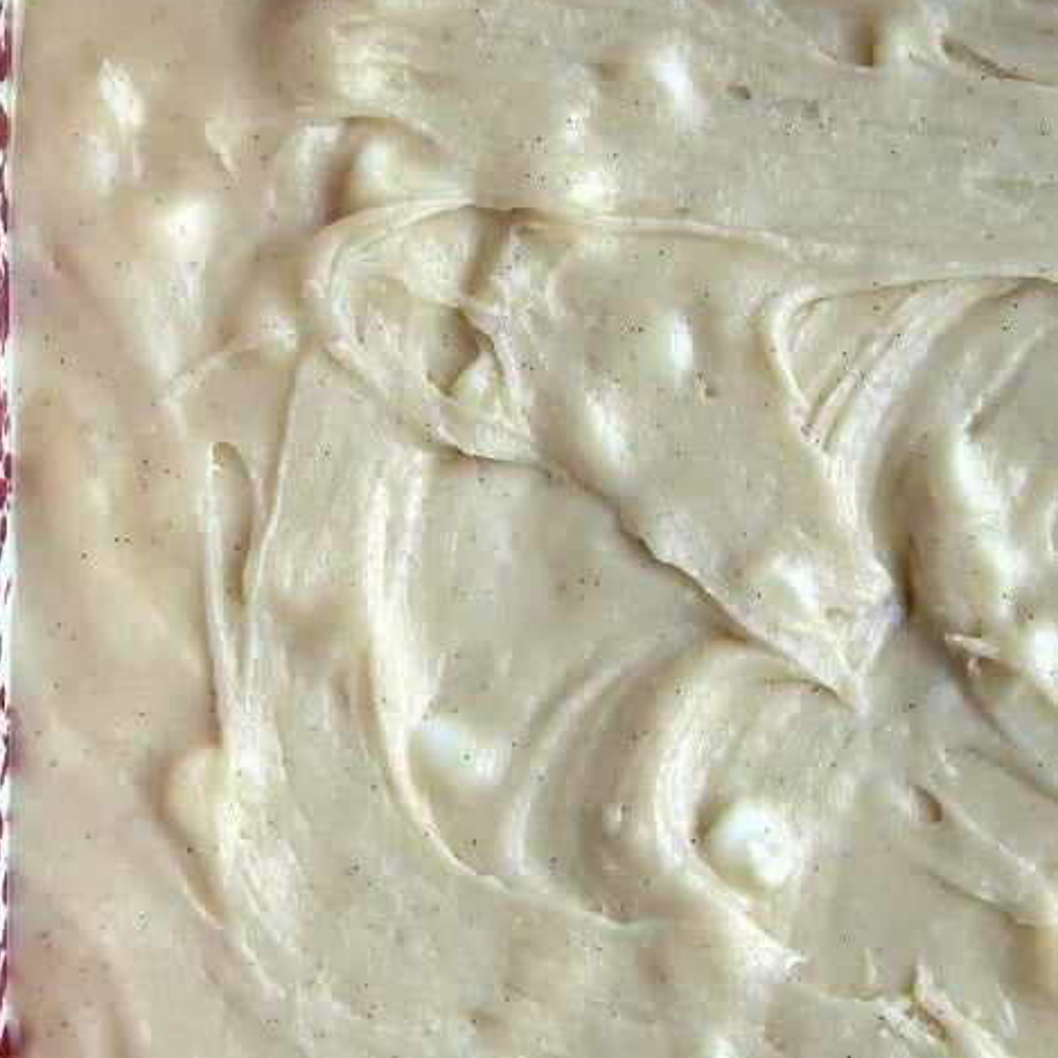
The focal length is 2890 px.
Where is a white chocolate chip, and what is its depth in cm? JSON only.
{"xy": [752, 847], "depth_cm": 30.0}
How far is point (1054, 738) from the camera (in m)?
0.301
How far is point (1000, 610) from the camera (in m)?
0.301
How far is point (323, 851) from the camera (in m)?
0.305
